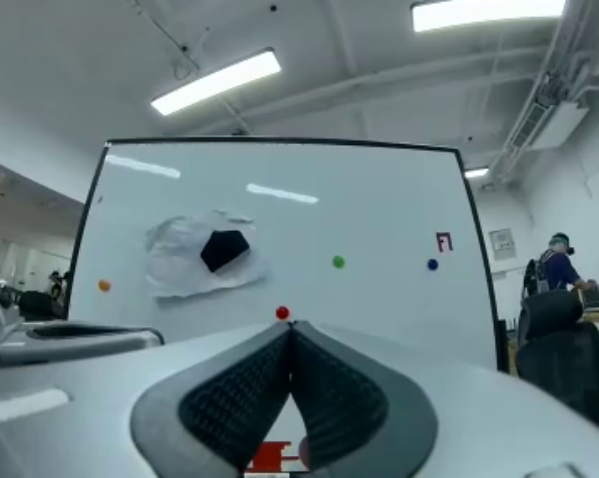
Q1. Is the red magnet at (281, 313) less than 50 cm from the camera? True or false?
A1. False.

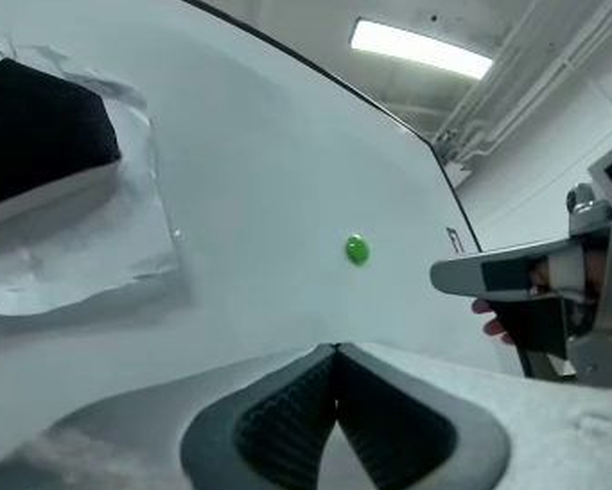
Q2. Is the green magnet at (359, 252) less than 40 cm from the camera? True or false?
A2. True.

